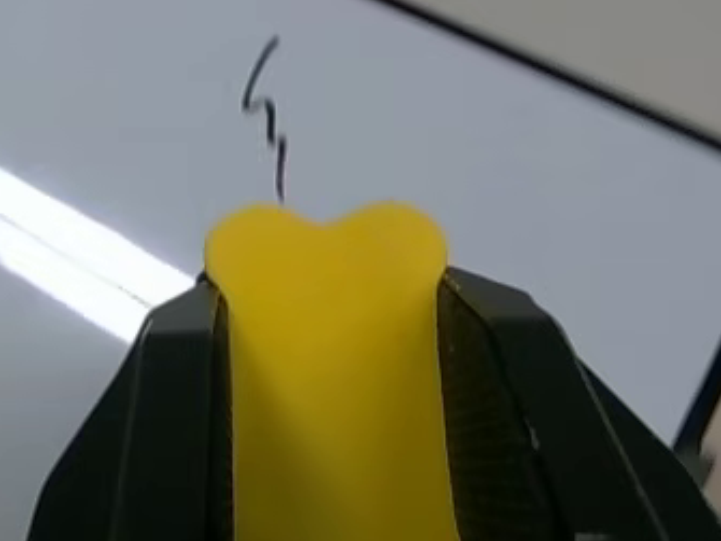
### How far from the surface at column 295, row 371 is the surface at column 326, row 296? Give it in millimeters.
10

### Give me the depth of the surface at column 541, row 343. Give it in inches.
3.2

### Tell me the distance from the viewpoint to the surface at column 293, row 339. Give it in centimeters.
9.7

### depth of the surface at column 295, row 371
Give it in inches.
3.7

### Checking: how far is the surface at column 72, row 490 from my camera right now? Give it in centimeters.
6.5

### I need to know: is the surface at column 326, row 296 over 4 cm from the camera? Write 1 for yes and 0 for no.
1

